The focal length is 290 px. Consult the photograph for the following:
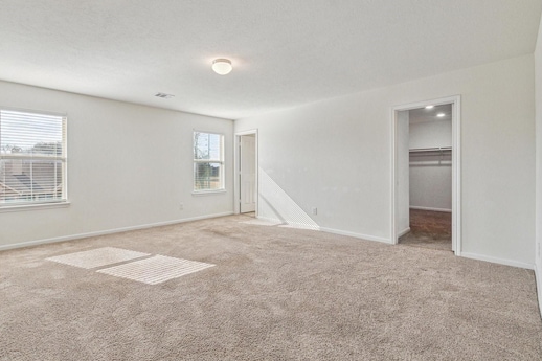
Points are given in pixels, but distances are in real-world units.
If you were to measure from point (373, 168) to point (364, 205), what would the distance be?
62 cm

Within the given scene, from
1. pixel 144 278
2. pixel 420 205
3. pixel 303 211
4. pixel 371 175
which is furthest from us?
pixel 420 205

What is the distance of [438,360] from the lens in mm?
1798

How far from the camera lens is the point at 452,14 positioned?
2471 mm

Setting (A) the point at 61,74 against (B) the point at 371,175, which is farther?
(B) the point at 371,175

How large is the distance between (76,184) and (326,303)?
4.34 meters

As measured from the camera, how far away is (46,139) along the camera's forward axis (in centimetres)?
419

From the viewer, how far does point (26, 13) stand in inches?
85.3

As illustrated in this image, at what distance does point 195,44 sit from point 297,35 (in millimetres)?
1045

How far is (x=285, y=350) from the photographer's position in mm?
1826

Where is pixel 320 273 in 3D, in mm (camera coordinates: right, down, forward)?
(529, 1011, 3191)

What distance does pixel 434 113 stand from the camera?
276 inches

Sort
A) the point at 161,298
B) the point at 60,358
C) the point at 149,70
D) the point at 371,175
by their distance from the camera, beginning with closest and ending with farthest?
the point at 60,358
the point at 161,298
the point at 149,70
the point at 371,175

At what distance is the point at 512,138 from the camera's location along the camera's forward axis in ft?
11.5

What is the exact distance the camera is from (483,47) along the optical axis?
3170 millimetres

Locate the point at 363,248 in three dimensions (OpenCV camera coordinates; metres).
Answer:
(1.31, 0.97, 4.22)

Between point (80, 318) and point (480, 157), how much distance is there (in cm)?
456

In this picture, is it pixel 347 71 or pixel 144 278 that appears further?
pixel 347 71

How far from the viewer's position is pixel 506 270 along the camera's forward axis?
134 inches

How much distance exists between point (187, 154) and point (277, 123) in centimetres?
209

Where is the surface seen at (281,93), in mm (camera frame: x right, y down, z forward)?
(169, -1470, 4802)

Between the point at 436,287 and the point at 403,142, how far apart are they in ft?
9.42
